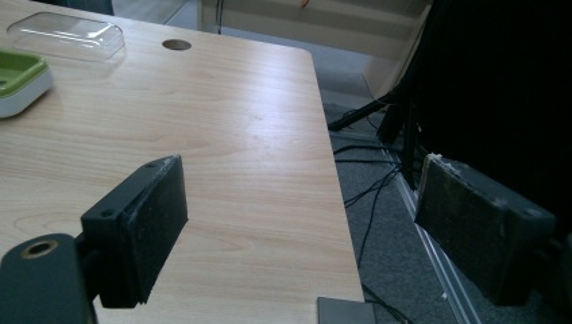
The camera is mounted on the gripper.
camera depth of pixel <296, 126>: 38.7 cm
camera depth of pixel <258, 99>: 42.0 cm
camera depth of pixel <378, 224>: 114.7 cm
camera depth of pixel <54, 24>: 43.2 cm
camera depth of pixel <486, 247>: 7.2 cm
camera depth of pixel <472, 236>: 7.6 cm
